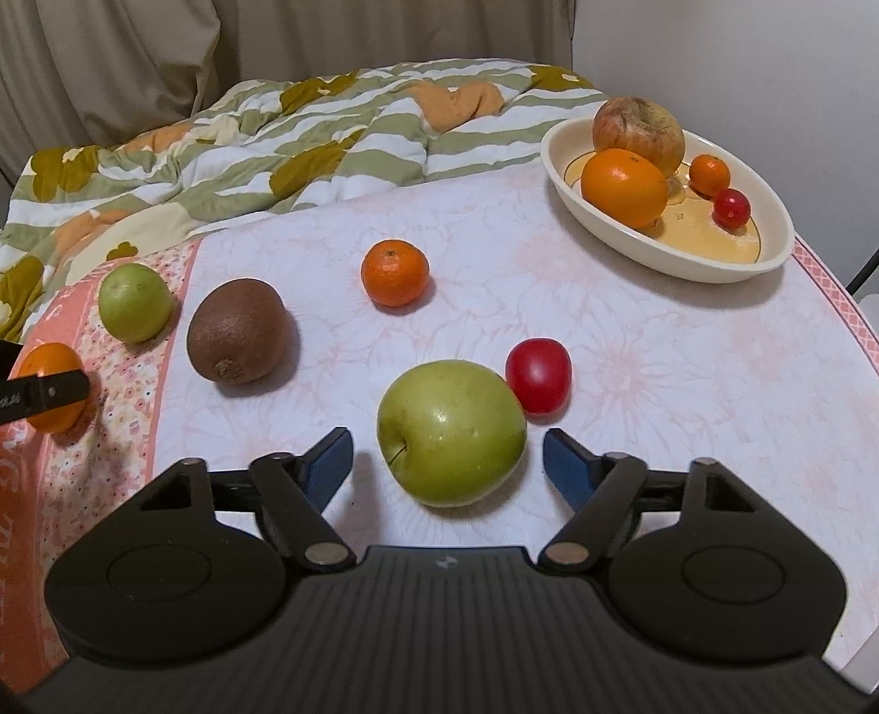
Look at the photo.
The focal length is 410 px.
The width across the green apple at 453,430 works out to 4.7cm.
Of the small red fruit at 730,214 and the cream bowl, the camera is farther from the cream bowl.
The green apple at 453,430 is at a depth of 12.5cm.
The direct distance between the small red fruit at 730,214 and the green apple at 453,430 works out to 26.3cm.
